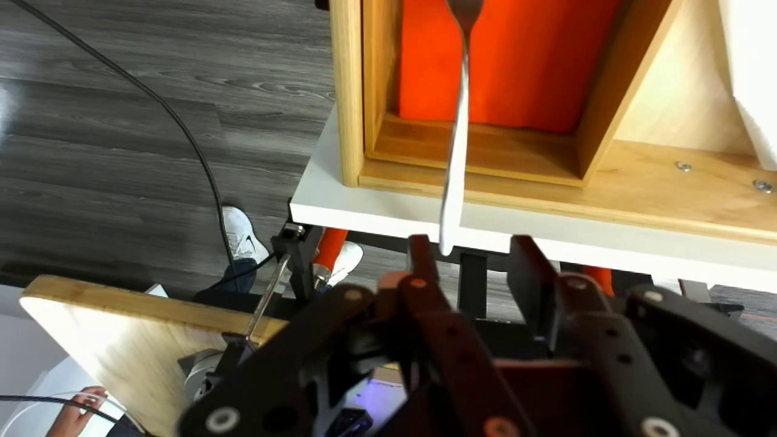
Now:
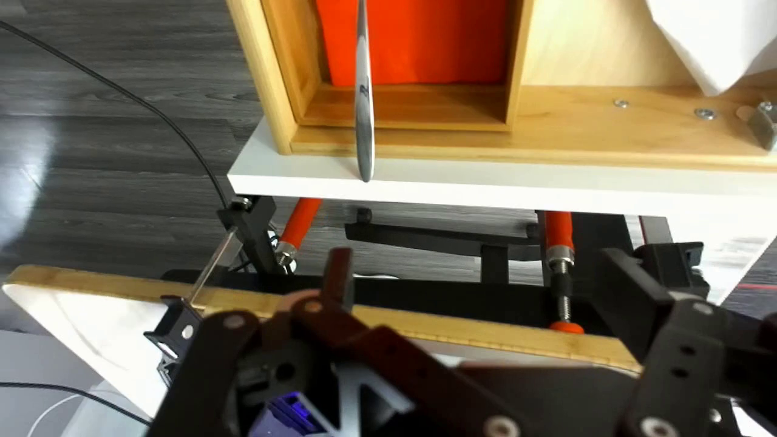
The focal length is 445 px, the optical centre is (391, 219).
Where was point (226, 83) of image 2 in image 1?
[219, 67]
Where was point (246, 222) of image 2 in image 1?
[300, 251]
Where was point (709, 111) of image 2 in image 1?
[767, 184]
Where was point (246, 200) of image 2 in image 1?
[301, 228]
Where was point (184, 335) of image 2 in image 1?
hidden
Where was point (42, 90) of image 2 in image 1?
[10, 51]
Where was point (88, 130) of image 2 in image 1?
[58, 99]
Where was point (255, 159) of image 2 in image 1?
[318, 187]
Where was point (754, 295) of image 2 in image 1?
hidden
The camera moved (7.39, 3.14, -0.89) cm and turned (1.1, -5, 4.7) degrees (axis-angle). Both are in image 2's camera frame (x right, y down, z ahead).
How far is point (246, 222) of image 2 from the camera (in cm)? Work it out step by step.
Same point in image 1: (300, 251)
Lens distortion: small
Without the rotation = (300, 251) rotated by (-1.1, 5, -4.7) degrees = (343, 265)
Shift in x = 343 − 246 = 97 px
Pixels from centre = 343 − 391 = -48 px
Depth = (focal length × move right − pixels from centre × move ahead) / shift = (445 × 7.39 − (-48) × (-0.89)) / 97 = (3288.55 − 42.72) / 97 = 3245.83 / 97 = 33.5 cm
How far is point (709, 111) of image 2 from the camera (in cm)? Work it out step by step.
Same point in image 1: (767, 184)
Lens distortion: small
Without the rotation = (767, 184) rotated by (-1.1, 5, -4.7) degrees = (834, 155)
Shift in x = 834 − 709 = 125 px
Pixels from centre = 834 − 391 = 443 px
Depth = (focal length × move right − pixels from centre × move ahead) / shift = (445 × 7.39 − 443 × (-0.89)) / 125 = (3288.55 − (-394.27)) / 125 = 3682.82 / 125 = 29.5 cm
